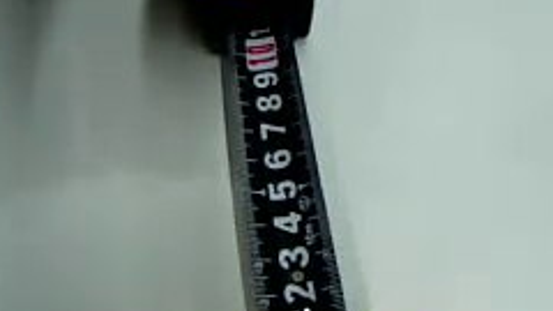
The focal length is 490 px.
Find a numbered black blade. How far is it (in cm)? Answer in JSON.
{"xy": [289, 259], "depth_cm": 12.1}
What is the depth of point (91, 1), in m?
0.20
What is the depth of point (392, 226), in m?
0.14
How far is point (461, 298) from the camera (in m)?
0.13
